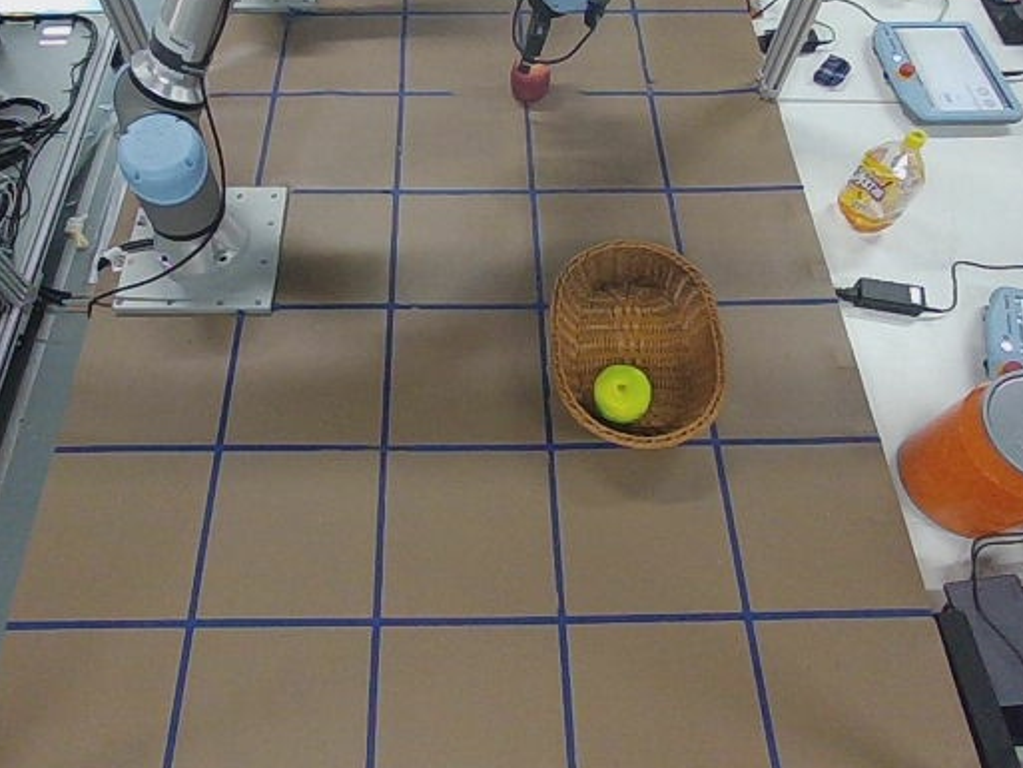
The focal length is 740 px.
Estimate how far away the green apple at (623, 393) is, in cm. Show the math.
Actual size ~ 7.6 cm
Endpoints: (595, 393), (651, 393)
Size in the image = 651 - 595 = 56 px
Depth = focal length * actual size / size in the image = 740 * 7.6 / 56 = 100.4 cm
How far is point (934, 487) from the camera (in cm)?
103.6
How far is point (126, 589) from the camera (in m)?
0.966
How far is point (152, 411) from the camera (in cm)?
109.2
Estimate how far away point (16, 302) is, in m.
1.958
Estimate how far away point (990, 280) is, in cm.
128.6
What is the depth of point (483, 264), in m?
1.221
